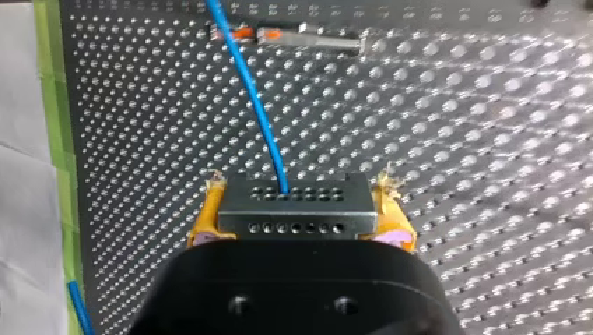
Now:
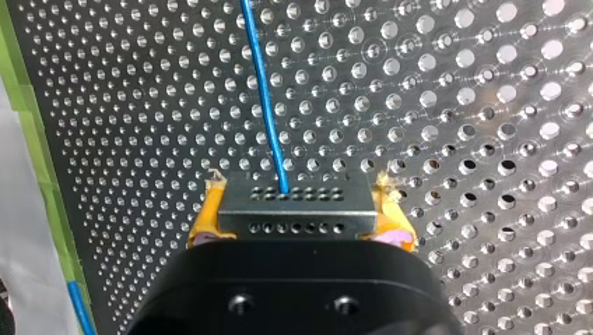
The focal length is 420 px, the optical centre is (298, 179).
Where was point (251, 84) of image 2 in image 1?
hidden
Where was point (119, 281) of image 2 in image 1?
[114, 310]
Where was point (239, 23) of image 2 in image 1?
hidden
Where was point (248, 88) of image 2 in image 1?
hidden
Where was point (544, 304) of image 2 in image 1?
out of view
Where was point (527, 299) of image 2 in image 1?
out of view
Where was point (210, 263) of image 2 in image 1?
on the gripper
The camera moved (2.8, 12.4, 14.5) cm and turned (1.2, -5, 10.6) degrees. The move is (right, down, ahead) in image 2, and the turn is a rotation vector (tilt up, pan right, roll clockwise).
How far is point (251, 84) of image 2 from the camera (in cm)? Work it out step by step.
In image 1: hidden, so can't triangulate
Depth ≈ 29.8 cm
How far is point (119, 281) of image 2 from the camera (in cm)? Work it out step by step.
In image 1: (114, 310)
Lens distortion: small
Without the rotation = (114, 310) rotated by (-1.2, 5, -10.6) degrees = (182, 343)
Shift in x = 182 - 119 = 63 px
Pixels from centre = 182 - 298 = -116 px
Depth = (focal length × move right - pixels from centre × move ahead) / shift = (420 × 2.8 - (-116) × 14.5) / 63 = (1176 - (-1682)) / 63 = 2858 / 63 = 45.4 cm
